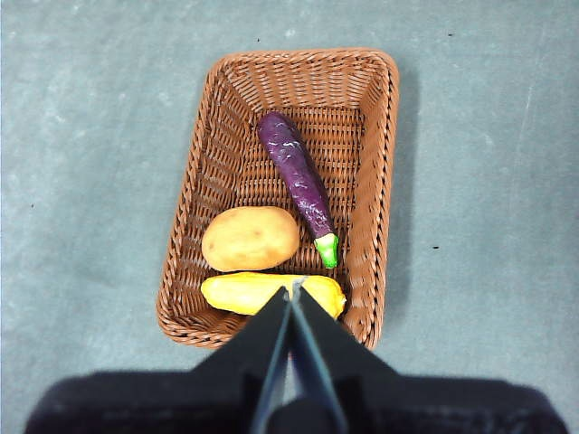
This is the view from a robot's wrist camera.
What depth does the camera see the yellow vegetable near column 253, row 293 at (inches)? Return JSON. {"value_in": 14.1}
Which is at less depth: the point at column 344, row 383 or the point at column 356, row 71? Return JSON. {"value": "point at column 344, row 383"}
The point at column 340, row 71 is how far from the camera (inches)? Return JSON. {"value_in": 16.0}
Determine the distance from the yellow vegetable near column 253, row 293 to the eggplant near column 297, row 181. (Unit: inches) Return JSON. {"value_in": 4.4}
